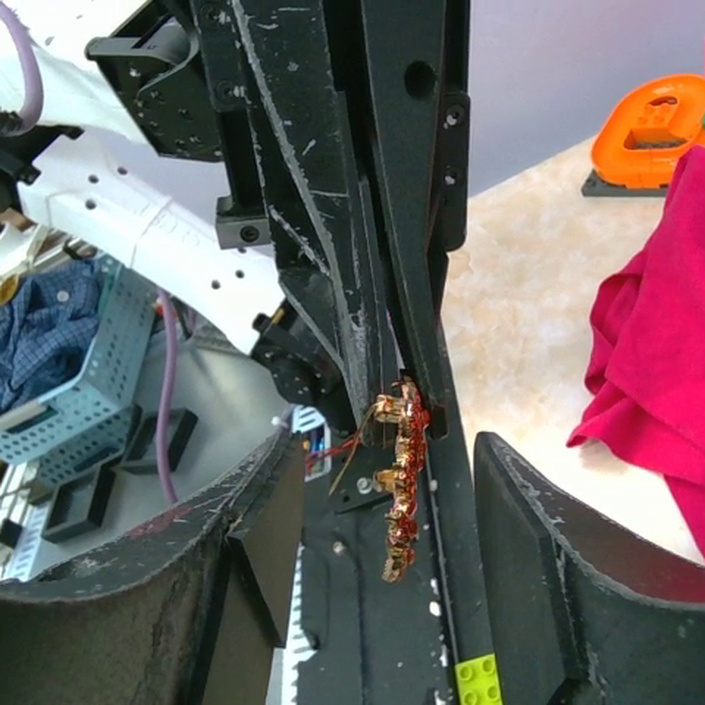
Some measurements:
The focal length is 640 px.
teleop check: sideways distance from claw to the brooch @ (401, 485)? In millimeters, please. right: 4 mm
